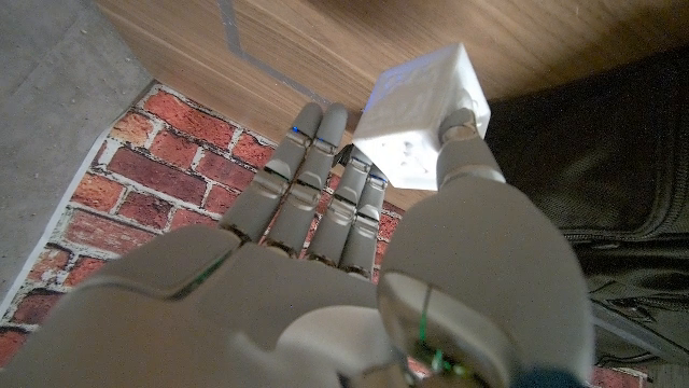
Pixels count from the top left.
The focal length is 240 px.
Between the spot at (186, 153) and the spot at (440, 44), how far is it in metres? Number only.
0.548

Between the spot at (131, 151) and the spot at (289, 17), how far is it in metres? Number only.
0.464

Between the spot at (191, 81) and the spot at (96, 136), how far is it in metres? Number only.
0.202

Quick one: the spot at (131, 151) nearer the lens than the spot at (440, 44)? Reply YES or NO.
NO

